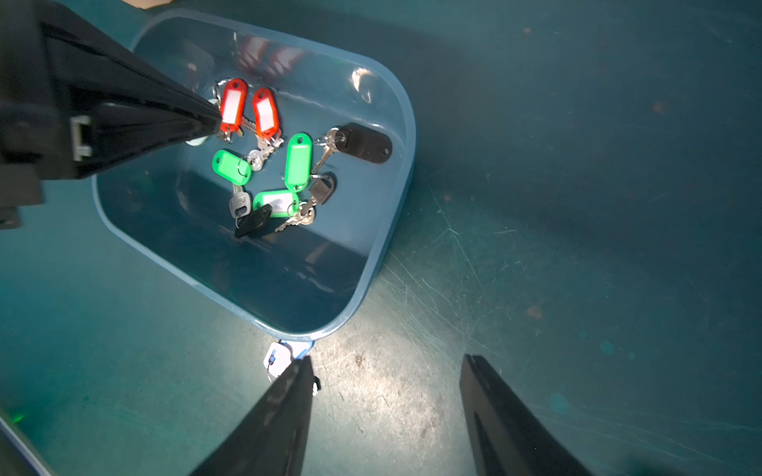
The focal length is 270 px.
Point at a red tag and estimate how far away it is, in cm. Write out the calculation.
Pixel: (234, 96)
Opposite edges: (227, 132), (237, 78)
Apparent size = sqrt((237 - 227)**2 + (132 - 78)**2) = 55 px
Real size ~ 4.8 cm
Distance = focal length * real size / apparent size = 270 * 4.8 / 55 = 23.6 cm
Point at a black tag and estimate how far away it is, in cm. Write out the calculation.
Pixel: (363, 142)
Opposite edges: (336, 133), (391, 152)
Apparent size = sqrt((391 - 336)**2 + (152 - 133)**2) = 58 px
Real size ~ 4.9 cm
Distance = focal length * real size / apparent size = 270 * 4.9 / 58 = 22.8 cm
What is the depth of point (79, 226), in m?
0.312
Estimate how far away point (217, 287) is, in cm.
18.1
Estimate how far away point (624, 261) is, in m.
0.173
